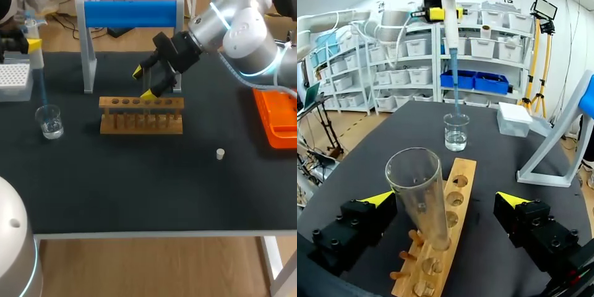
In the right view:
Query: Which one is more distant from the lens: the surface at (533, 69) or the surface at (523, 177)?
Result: the surface at (533, 69)
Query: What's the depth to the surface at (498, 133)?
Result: 44 cm
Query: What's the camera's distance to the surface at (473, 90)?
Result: 158 cm
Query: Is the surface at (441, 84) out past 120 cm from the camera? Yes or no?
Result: yes
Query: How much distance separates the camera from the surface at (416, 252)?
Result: 17 cm
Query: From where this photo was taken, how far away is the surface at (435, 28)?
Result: 120 cm
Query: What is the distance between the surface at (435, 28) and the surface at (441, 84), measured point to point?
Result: 75 cm
